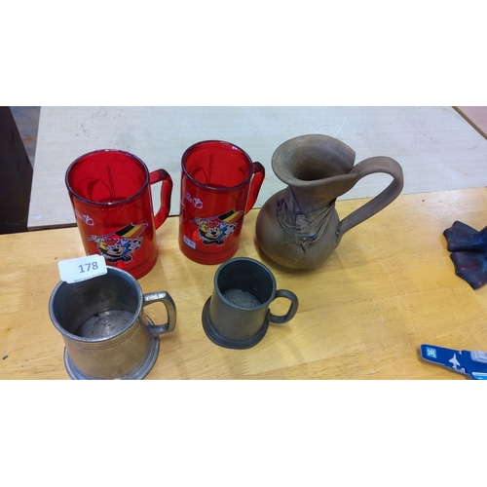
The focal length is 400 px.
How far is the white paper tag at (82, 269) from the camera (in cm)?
48.8
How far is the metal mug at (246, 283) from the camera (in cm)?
59.1
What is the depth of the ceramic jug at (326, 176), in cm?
59.8
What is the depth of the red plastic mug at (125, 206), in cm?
59.1
